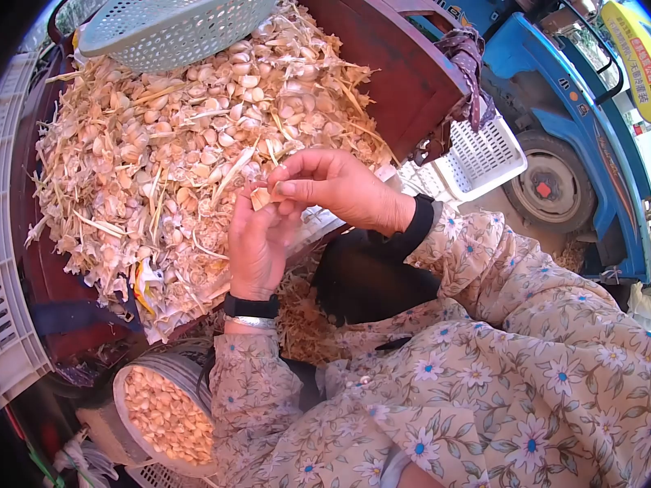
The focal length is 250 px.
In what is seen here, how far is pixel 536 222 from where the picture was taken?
0.856 metres

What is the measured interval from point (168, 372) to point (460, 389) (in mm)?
479

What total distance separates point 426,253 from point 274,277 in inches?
6.63

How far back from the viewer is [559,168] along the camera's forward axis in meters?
0.590

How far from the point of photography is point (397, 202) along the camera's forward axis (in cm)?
23.3

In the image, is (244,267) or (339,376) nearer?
(244,267)

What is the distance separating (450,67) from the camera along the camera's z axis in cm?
18.3

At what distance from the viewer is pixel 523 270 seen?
19.3 cm

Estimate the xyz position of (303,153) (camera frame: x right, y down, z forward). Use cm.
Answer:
(-2.3, -8.9, 23.5)

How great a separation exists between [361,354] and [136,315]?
1.144 feet

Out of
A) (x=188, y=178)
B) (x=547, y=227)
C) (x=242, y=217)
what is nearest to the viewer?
(x=242, y=217)

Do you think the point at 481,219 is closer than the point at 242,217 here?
Yes

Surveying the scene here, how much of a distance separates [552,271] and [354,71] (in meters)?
0.342

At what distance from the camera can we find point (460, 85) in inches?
7.14

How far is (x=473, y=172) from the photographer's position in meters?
0.833

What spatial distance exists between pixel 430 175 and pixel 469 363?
54.4 cm

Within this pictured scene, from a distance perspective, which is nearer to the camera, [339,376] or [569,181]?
[339,376]

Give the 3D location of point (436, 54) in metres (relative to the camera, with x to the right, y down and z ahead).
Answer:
(0.109, -0.197, 0.183)

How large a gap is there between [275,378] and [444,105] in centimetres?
34.6

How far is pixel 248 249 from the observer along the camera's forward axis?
0.239m

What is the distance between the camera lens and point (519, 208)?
871 mm

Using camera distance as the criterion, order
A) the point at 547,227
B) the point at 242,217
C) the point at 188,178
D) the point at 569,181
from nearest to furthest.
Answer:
the point at 242,217, the point at 188,178, the point at 569,181, the point at 547,227

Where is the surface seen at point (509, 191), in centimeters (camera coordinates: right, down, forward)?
(79.8, -23.9, 86.4)
